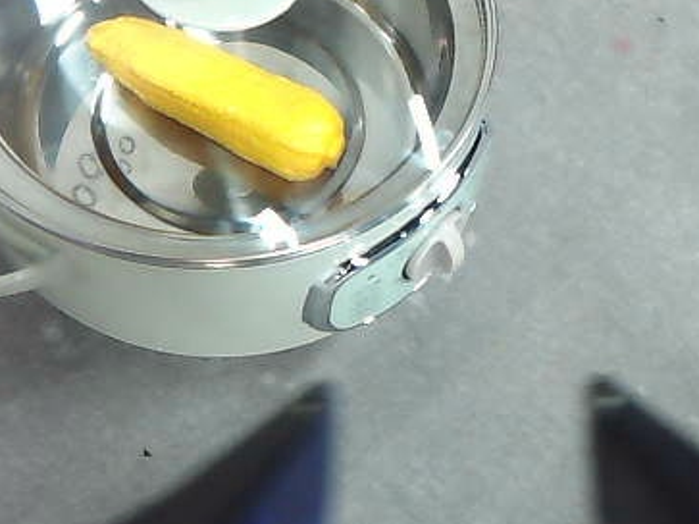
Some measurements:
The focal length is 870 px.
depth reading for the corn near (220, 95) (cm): 39.9
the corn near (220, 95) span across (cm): 4.0
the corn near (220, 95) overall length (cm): 13.7
